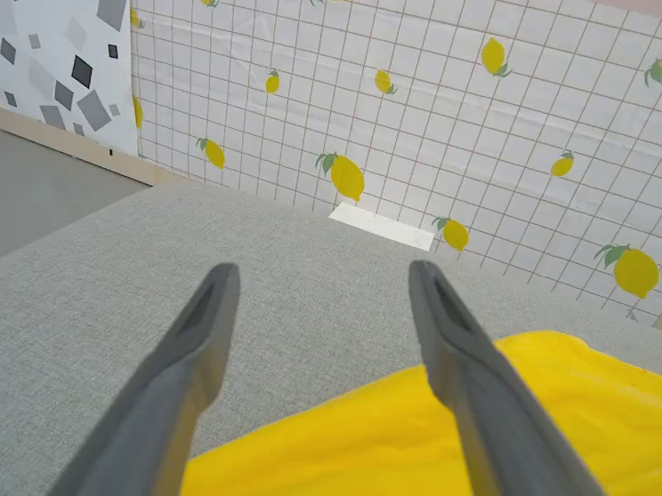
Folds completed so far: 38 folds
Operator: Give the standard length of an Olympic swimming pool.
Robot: 50 metres
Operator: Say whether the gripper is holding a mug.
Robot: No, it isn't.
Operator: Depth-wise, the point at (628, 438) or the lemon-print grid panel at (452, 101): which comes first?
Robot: That's the point at (628, 438).
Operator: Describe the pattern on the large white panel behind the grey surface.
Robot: It has a grid of thin dark lines with yellow lemons and green leaves scattered over it.
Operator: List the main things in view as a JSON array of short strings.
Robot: ["two gripper fingers", "yellow cloth-like material", "grey speckled surface", "white panel with a grid and fruit print", "white panel with grey diamond shapes", "small white strip"]
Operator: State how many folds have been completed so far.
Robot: 38 folds
